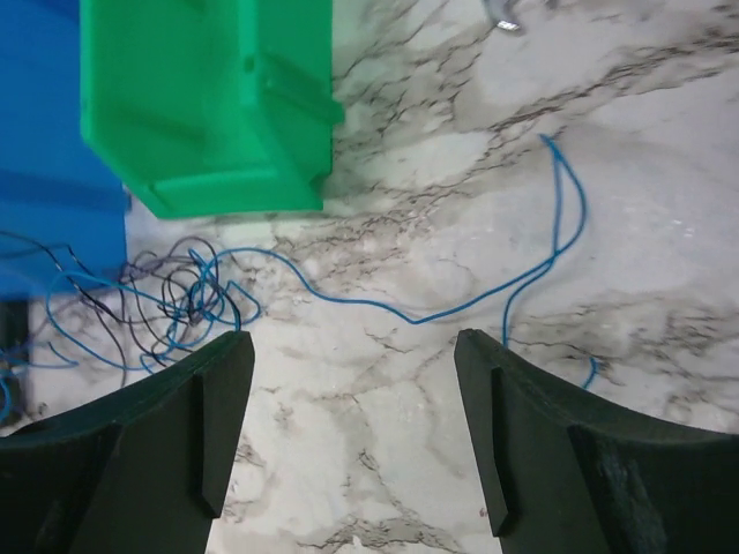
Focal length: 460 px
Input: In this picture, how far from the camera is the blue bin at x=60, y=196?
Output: Roughly 29.7 cm.
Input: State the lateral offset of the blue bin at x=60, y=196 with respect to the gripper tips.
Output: Close to 20.0 cm left.
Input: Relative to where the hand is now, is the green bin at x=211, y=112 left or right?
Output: The green bin at x=211, y=112? left.
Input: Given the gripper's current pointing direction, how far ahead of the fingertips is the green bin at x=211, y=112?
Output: 19.7 cm more.
